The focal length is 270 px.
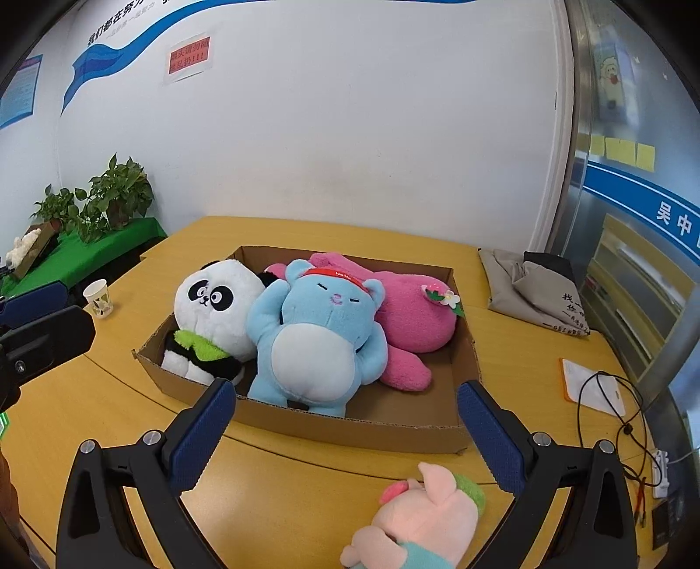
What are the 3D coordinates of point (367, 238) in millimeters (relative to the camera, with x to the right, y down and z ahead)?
(68, -201, 835)

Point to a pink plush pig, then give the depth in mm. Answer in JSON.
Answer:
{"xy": [420, 521], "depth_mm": 155}

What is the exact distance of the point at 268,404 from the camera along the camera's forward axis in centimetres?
24.9

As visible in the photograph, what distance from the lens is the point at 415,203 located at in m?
0.839

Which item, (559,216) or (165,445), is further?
(559,216)

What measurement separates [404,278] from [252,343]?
0.239 metres

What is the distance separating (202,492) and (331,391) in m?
0.205

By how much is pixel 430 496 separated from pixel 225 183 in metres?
1.114

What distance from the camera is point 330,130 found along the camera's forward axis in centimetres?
74.6

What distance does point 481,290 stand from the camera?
61.7 centimetres

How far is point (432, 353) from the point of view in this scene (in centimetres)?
42.8

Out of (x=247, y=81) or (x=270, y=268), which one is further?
(x=247, y=81)

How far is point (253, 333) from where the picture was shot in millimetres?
308

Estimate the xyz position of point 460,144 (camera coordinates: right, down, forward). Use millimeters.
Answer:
(364, -499, 688)

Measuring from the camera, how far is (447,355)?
42.5 centimetres

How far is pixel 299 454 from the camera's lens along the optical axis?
11.13 inches

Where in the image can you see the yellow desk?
(110, 407)

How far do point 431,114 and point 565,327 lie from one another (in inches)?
28.05

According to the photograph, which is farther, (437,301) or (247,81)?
(247,81)
